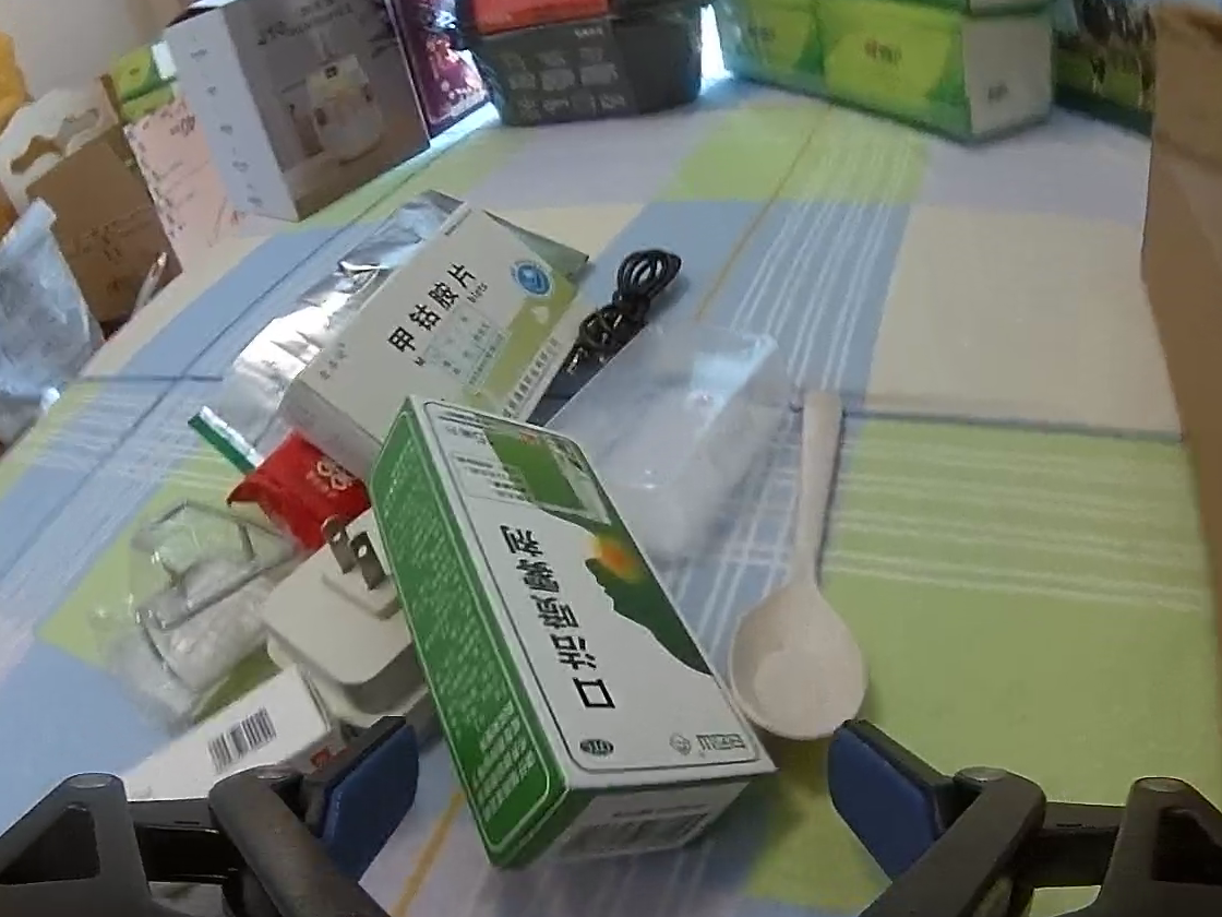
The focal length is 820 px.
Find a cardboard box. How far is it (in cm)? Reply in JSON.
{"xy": [294, 73], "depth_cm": 48.3}
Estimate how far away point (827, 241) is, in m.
0.367
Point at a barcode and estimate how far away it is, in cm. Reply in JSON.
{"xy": [251, 734], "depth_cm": 17.3}
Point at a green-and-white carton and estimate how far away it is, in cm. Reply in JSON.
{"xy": [590, 728], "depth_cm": 14.4}
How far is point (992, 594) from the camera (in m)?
0.211
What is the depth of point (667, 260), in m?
0.352
